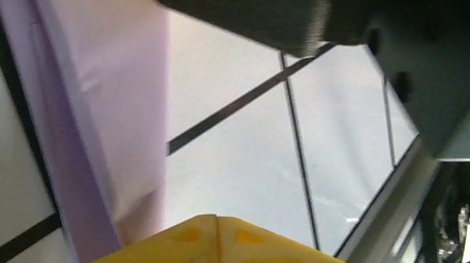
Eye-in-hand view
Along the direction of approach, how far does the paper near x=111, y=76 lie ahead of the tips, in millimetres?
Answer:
26 millimetres
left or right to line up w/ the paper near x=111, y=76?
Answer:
Left
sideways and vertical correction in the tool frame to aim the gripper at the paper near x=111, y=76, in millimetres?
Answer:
26 millimetres to the left, 29 millimetres up
